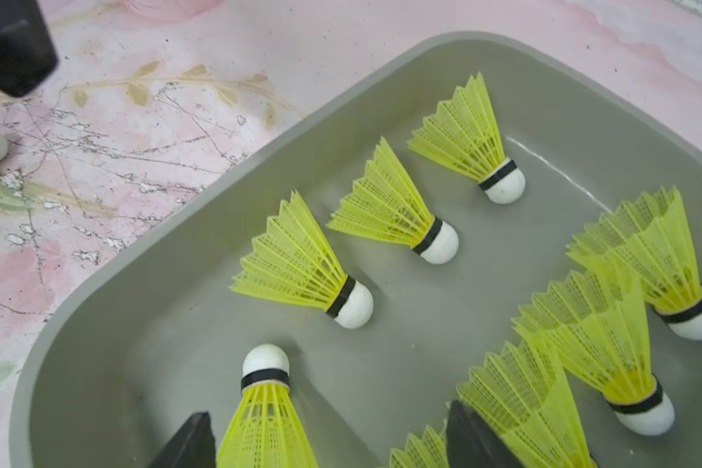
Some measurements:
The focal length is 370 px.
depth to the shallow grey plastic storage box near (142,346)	22.1 cm
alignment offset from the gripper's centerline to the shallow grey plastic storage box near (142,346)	left by 11.2 cm; down by 7.4 cm
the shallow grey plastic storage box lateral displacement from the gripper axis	left by 11.2 cm
